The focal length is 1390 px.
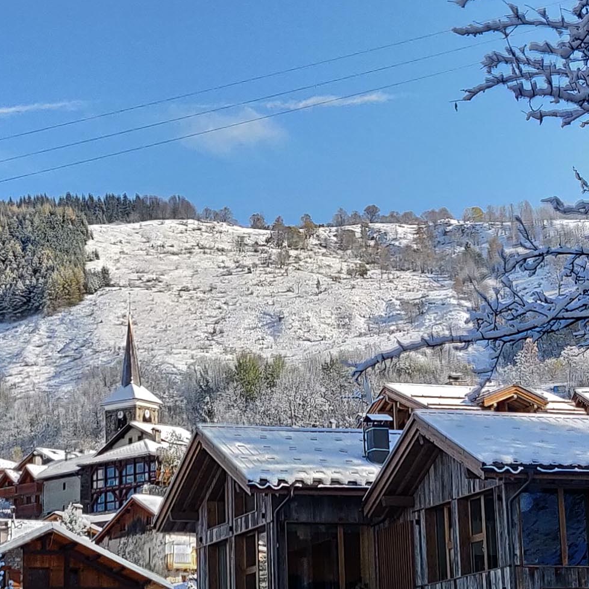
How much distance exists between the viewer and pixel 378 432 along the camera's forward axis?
114 feet

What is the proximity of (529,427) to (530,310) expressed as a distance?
23.0 metres

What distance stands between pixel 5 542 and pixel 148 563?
13891 millimetres

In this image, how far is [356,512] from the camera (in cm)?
3275

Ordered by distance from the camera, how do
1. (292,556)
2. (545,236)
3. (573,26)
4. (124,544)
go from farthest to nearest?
(124,544) → (292,556) → (545,236) → (573,26)

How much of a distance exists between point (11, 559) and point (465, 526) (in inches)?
1083

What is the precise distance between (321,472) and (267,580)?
276 cm

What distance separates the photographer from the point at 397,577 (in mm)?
31996

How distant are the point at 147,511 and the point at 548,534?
46.2m

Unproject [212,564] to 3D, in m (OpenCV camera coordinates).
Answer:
(-2.10, 6.93, 35.96)

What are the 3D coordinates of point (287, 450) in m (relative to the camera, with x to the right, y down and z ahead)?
(-0.18, 3.82, 34.19)

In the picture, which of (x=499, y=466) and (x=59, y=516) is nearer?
(x=499, y=466)

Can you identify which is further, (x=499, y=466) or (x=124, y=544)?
(x=124, y=544)

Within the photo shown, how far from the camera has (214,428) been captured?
115ft

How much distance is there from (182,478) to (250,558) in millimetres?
3337

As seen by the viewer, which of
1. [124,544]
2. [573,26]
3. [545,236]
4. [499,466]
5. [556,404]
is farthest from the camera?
[124,544]

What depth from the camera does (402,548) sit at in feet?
105

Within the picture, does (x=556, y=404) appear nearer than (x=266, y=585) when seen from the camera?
No

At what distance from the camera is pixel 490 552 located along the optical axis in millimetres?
28760

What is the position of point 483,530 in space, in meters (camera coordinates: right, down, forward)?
(3.92, 4.88, 28.97)

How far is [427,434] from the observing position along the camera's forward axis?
2979cm

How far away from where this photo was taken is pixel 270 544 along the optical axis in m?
31.9

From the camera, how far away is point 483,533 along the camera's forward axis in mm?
28987
